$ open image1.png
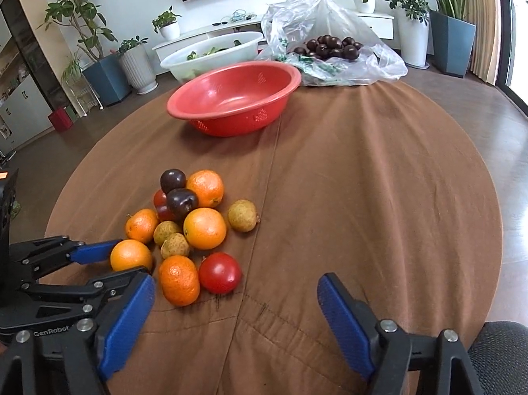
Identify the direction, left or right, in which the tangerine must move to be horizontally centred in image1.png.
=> right
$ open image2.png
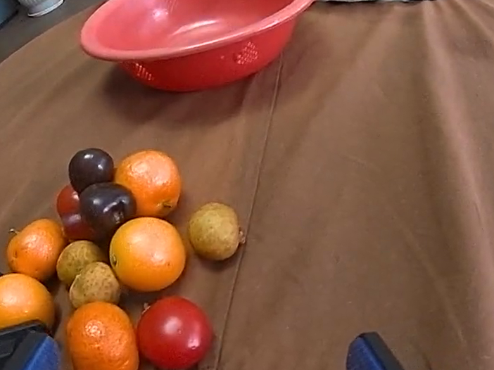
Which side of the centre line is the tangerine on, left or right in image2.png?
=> left
